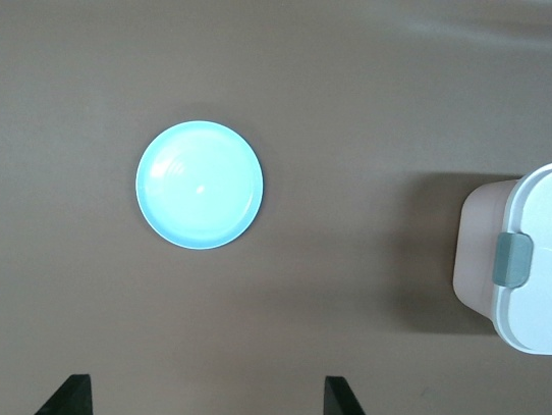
the blue plate - width (mm)	189
the blue plate distance from lens (mm)	592
depth to the white box (mm)	482
